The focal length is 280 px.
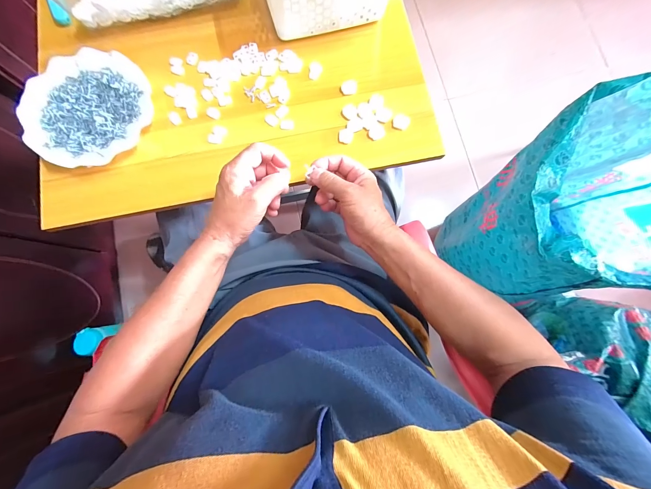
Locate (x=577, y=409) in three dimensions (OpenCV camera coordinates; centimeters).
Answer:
(20.5, 13.4, 22.8)

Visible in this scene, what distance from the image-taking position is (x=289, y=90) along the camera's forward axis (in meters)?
0.44

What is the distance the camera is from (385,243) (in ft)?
1.11

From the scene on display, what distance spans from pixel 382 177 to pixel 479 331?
280 millimetres

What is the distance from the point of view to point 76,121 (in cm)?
41.3

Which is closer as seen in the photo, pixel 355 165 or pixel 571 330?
pixel 355 165

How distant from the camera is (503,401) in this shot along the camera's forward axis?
287 mm

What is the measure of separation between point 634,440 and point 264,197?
377 millimetres

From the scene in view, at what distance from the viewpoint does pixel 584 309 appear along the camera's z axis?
2.120 ft

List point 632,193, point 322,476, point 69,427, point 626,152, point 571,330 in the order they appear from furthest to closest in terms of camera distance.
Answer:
point 571,330, point 632,193, point 626,152, point 69,427, point 322,476

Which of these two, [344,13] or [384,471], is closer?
[384,471]

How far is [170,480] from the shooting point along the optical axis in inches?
6.68

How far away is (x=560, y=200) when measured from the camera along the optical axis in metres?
0.62

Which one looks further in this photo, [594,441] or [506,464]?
[594,441]

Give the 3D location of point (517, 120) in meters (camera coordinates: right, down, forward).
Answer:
(0.707, -0.454, 1.032)

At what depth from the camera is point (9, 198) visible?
2.084 ft

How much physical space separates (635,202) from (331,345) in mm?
602

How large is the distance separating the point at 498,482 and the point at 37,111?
0.67 metres

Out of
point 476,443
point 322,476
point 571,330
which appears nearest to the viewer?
point 322,476

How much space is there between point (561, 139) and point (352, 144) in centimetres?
25.0

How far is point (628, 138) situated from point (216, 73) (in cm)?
58.2

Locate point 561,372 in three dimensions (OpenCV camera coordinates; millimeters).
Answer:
(220, 120, 263)

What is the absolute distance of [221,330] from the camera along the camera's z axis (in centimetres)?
32.6
